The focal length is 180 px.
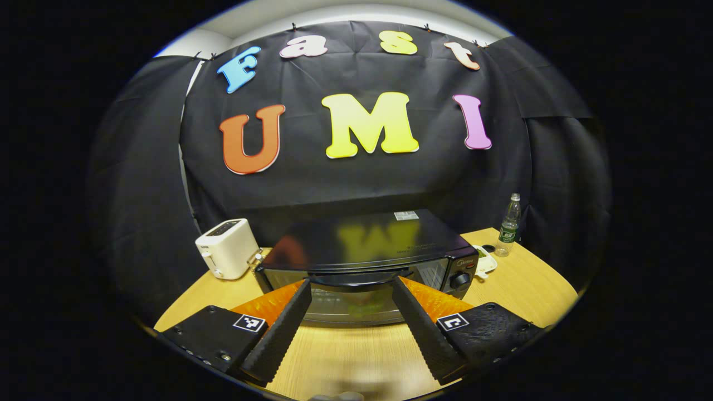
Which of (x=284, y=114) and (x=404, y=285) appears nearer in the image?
(x=404, y=285)

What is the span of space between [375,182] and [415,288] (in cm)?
49.7

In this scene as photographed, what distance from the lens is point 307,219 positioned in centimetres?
59.8

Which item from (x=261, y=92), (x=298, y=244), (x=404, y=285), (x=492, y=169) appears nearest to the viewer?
(x=404, y=285)

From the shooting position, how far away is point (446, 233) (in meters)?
0.25

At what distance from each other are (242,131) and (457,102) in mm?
861

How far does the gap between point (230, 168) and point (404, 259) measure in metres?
0.69

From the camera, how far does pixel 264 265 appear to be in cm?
20.9

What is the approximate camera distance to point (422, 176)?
583mm

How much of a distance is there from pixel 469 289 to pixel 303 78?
929 millimetres

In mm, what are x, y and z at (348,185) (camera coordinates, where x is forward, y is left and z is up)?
(584, 16, 72)

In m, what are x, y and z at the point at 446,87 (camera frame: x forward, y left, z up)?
(0.501, -0.380, 0.547)

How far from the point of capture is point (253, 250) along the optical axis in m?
0.52

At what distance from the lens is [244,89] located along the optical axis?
1.613 feet

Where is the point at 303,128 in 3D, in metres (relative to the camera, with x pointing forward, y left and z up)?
(0.552, 0.175, 0.301)

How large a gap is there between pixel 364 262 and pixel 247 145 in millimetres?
632

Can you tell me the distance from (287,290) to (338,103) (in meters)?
0.65

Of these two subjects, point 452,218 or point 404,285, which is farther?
point 452,218

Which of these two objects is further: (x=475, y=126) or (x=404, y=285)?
(x=475, y=126)

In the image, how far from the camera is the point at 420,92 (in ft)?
1.74

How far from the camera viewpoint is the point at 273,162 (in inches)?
22.22

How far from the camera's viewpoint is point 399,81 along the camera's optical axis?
0.53 metres

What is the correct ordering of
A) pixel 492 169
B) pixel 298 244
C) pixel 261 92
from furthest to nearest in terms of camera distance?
1. pixel 492 169
2. pixel 261 92
3. pixel 298 244
